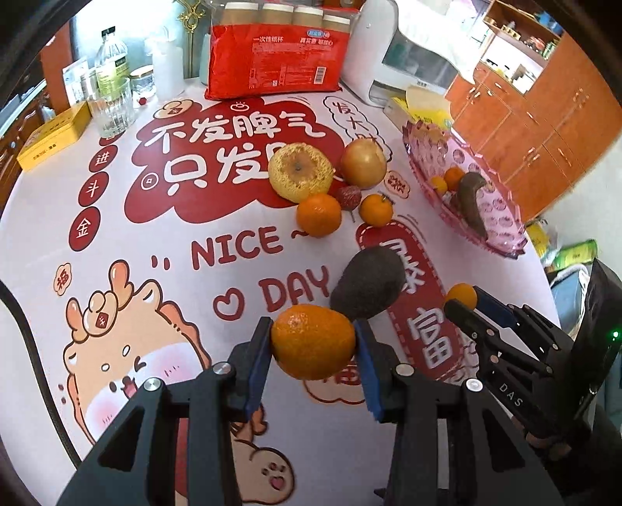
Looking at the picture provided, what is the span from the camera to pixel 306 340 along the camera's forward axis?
0.096 metres

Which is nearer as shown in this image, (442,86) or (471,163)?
(471,163)

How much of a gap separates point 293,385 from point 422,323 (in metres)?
0.157

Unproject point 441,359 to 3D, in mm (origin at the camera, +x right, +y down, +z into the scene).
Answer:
(151, 109, 230)

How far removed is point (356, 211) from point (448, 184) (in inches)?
8.07

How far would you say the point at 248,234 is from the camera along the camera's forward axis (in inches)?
9.51

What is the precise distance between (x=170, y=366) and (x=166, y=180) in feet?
0.709

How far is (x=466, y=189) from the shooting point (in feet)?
0.972

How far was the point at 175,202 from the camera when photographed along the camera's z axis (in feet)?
0.777

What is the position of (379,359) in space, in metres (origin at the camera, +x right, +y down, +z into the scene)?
(0.026, 0.035, 0.082)

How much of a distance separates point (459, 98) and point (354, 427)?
2321 millimetres

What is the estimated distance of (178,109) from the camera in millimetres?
314

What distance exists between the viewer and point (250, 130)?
0.317 metres

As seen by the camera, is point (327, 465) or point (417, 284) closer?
point (327, 465)

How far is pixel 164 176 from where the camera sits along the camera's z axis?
0.814 feet

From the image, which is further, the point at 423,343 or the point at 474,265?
the point at 474,265

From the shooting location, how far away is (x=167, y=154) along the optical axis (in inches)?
10.41

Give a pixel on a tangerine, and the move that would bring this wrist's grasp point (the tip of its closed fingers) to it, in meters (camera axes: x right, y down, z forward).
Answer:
(311, 343), offset (0.001, -0.002, -0.035)

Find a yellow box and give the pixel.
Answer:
(55, 136)
